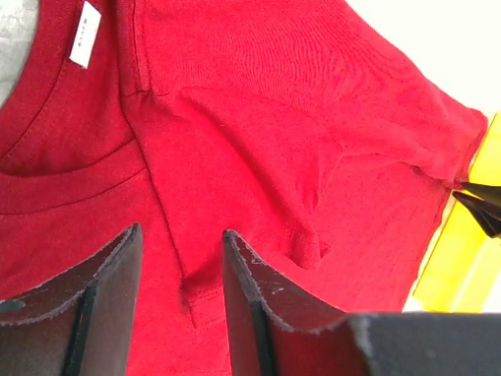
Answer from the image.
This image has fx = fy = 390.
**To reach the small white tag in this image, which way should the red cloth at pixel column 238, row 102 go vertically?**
up

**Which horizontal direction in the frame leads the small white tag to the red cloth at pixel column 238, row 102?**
right

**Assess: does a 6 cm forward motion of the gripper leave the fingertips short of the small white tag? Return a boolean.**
true

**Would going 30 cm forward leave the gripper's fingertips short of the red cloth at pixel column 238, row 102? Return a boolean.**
false

